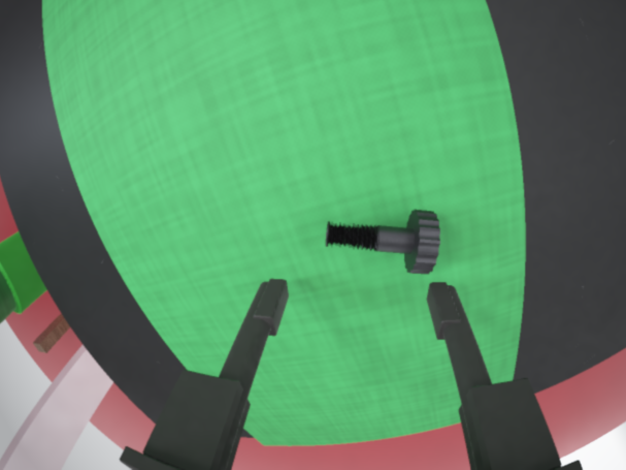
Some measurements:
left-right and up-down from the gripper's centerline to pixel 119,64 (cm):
left: 13.1, then up: 12.4
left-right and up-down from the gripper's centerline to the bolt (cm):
right: 1.6, then up: 3.2
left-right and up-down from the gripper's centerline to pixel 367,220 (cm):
right: 0.4, then up: 3.2
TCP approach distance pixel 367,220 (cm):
1.4
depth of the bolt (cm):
12.2
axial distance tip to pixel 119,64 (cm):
1.4
